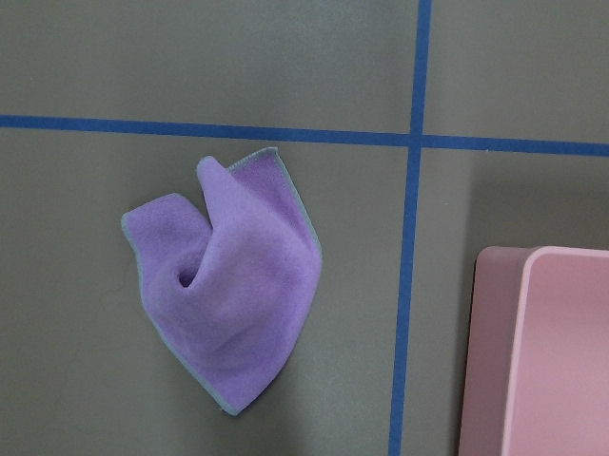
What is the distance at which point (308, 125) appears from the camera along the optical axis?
352 millimetres

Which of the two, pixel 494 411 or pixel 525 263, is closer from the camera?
pixel 525 263

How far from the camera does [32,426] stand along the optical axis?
0.371 metres

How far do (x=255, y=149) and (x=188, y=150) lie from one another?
5.4 cm

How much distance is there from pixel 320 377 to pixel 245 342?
71 millimetres

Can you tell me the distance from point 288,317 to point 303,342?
0.031m

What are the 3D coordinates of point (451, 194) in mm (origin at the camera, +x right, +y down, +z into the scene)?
(116, -26, 351)

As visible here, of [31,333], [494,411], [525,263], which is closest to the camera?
[525,263]

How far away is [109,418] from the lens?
0.369 m

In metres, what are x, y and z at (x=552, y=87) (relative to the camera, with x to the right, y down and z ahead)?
(0.194, -0.109, 0.345)

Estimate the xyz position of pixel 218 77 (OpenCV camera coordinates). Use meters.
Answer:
(-0.070, -0.120, 0.353)

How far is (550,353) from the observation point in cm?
35.1

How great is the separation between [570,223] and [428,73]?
6.46 inches

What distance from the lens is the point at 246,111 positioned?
35.4 centimetres

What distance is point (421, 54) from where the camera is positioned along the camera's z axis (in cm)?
34.7

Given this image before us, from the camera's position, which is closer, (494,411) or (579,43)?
(494,411)

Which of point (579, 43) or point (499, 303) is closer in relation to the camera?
point (499, 303)

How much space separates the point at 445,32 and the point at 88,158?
0.304 meters

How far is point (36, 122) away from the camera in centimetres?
35.9

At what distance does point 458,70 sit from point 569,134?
101 millimetres

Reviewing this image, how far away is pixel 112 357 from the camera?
367mm

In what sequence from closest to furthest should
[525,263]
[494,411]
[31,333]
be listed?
[525,263]
[494,411]
[31,333]

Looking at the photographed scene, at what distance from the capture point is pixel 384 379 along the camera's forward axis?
14.16 inches
